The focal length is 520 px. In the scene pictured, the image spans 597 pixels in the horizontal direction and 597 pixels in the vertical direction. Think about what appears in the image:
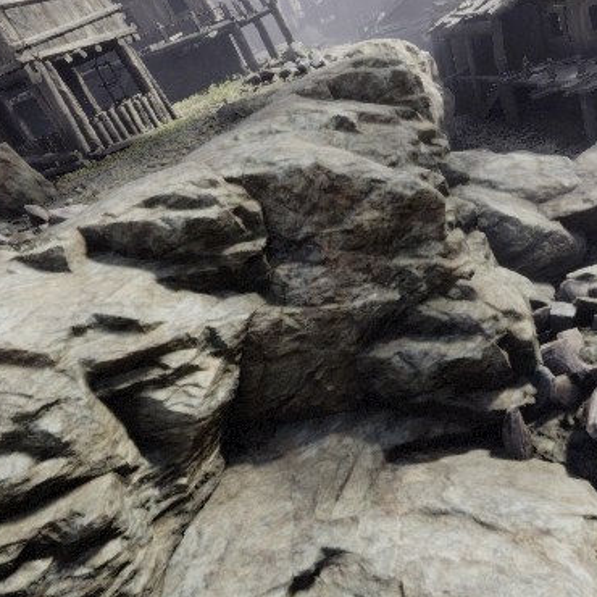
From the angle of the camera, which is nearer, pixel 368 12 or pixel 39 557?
pixel 39 557

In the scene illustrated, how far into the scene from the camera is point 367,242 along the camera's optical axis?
8.65m

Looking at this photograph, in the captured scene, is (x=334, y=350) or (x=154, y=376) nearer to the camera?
(x=154, y=376)

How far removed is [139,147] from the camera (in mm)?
14766

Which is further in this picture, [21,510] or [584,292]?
[584,292]

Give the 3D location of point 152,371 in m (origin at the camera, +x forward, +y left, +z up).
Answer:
(7.36, 1.86, -0.93)

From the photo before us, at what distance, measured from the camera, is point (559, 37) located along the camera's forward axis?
19.1m

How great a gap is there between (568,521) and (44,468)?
652cm

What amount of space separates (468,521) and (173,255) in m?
5.89

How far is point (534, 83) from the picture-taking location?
60.7 feet

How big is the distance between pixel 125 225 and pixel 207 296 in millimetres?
1619

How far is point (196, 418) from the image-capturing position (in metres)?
7.29

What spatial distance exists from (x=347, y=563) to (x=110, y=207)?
6.49 meters

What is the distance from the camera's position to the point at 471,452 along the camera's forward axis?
891cm

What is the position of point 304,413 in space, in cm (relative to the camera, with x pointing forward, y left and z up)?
(915, -16, -194)

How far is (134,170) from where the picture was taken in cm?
1159

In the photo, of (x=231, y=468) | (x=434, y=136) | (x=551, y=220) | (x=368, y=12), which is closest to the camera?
(x=231, y=468)

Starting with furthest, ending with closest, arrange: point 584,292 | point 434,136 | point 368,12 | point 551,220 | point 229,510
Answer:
point 368,12, point 434,136, point 551,220, point 584,292, point 229,510

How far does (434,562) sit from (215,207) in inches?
234

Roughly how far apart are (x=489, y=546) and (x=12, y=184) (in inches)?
448

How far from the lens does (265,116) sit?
1223 cm

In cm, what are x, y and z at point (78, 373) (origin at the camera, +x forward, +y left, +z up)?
(688, 259, -87)

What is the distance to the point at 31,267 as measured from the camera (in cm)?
815
